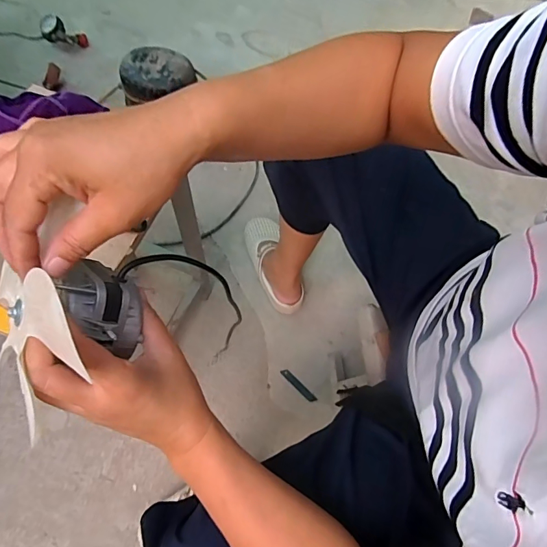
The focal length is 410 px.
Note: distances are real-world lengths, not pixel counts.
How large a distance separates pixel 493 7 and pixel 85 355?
5.238 feet

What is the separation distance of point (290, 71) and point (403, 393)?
1.188ft

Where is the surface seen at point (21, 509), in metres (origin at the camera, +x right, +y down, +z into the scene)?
(-0.503, 0.472, 0.739)

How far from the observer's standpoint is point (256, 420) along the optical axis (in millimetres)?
830

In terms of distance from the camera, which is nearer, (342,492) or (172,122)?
(172,122)

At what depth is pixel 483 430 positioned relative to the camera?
27.7cm

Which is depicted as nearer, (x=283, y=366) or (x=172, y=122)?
(x=172, y=122)

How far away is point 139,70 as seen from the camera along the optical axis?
1.040 meters

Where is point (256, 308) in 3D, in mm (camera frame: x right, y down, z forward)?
(-40, 90, 937)

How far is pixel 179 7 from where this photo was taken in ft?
4.550

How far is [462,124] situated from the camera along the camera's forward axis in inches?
11.53

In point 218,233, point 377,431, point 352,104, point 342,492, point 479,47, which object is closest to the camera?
point 479,47

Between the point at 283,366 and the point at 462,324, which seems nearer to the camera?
the point at 462,324

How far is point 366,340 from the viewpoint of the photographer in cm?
63.0

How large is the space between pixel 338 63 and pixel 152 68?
2.787 ft

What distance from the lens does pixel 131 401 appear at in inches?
10.82

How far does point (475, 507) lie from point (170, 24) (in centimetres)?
148.3

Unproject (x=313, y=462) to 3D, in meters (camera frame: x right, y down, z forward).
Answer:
(0.043, 0.210, 0.423)

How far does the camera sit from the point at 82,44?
1311mm

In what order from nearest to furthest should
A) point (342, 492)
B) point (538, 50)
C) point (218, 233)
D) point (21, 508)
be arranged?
point (538, 50) < point (342, 492) < point (21, 508) < point (218, 233)

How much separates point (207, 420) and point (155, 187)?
177 millimetres

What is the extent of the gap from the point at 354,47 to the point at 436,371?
0.849 ft

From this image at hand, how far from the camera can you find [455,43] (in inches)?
11.85
